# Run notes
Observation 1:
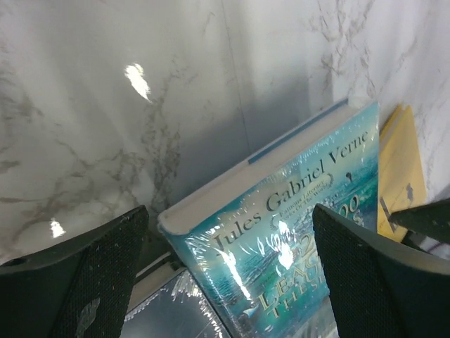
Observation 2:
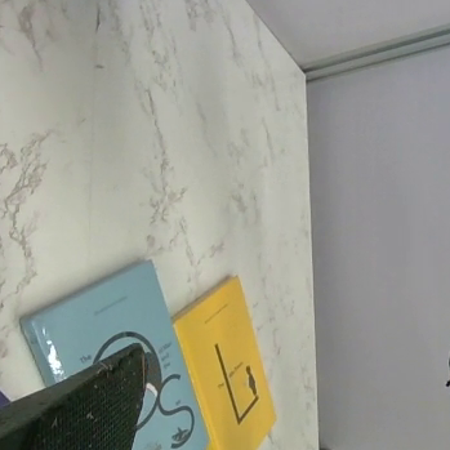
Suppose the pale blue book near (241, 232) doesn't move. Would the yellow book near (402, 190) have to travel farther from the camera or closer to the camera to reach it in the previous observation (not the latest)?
closer

